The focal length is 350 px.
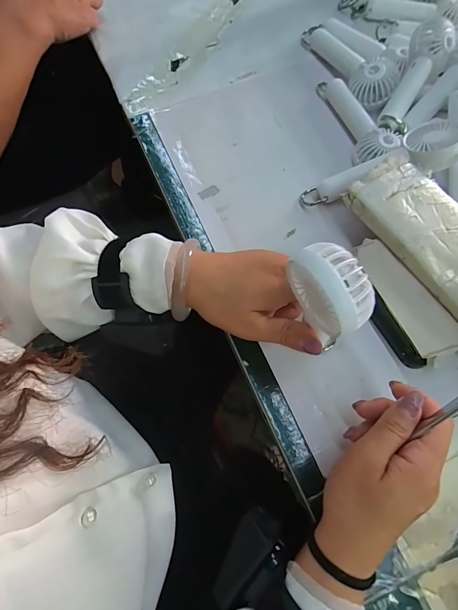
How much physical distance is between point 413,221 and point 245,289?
17.7 centimetres

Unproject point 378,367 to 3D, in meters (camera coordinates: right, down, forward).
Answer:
(0.137, 0.057, 0.321)

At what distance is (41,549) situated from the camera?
0.177m

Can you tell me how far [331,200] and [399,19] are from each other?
1.072 feet

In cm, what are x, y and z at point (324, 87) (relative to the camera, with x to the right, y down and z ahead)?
(12.2, -27.9, 45.2)

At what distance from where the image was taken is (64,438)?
20.5cm

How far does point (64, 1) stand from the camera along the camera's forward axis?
1.399ft

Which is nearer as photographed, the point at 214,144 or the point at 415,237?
the point at 415,237

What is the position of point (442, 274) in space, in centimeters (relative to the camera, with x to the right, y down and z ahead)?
(18.5, -2.6, 30.5)

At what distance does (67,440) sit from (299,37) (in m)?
0.571

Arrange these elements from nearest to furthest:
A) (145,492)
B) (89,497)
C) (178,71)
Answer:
(89,497) < (145,492) < (178,71)

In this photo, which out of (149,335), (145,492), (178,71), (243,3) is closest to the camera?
(145,492)

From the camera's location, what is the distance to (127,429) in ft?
0.988

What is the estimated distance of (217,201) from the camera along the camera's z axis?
0.394m

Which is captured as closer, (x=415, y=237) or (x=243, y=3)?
(x=415, y=237)

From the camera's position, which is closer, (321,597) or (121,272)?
(321,597)

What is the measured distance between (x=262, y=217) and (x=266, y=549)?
0.305 m

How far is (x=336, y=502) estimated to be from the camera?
0.773 ft

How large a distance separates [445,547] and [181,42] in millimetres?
634

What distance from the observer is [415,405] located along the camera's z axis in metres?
0.246

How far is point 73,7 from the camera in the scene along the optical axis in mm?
434

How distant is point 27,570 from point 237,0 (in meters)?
0.691

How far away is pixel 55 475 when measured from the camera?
200mm
